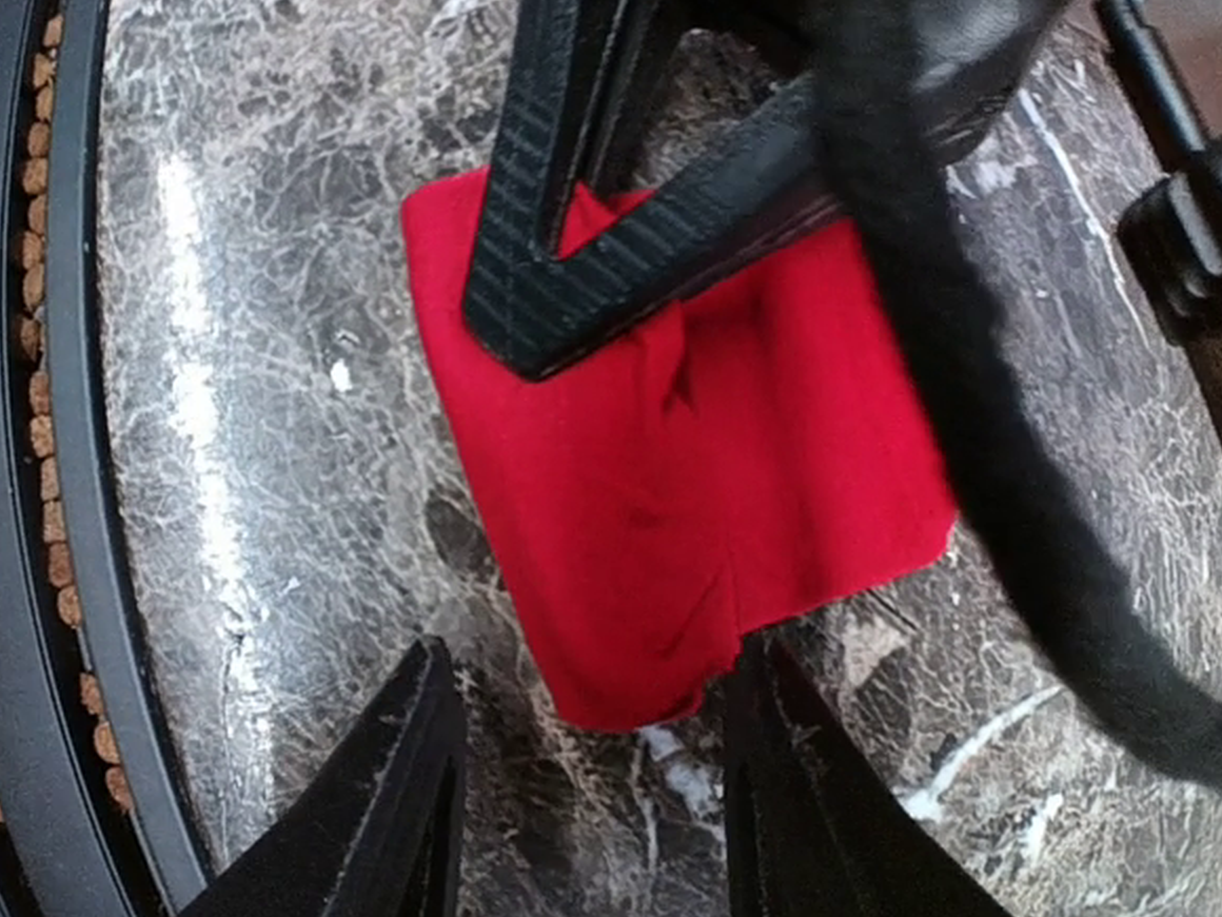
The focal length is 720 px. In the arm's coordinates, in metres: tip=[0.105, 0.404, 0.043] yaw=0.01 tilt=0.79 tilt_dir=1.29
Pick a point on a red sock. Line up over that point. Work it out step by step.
Red sock: pixel (727, 471)
Going straight down, the gripper lands at: (576, 661)
Gap right in the picture ~ 0.028 m
Gap up in the picture ~ 0.027 m
Picture right, in the arm's axes = (cos(yaw), sin(yaw)) = (cos(0.01), sin(0.01)) = (1.000, 0.010)
Picture up, in the arm's axes = (-sin(yaw), cos(yaw)) = (-0.010, 1.000)
Move = gap right * picture right + gap up * picture up = 0.028 * (1.000, 0.010) + 0.027 * (-0.010, 1.000) = (0.028, 0.027) m
Target = tip + move = (0.105, 0.404) + (0.028, 0.027) = (0.133, 0.431) m
Distance to move = sqrt(0.028**2 + 0.027**2) = 0.039 m
Lined up before the move (within 0.02 m)? 0.039 >= 0.02, so no
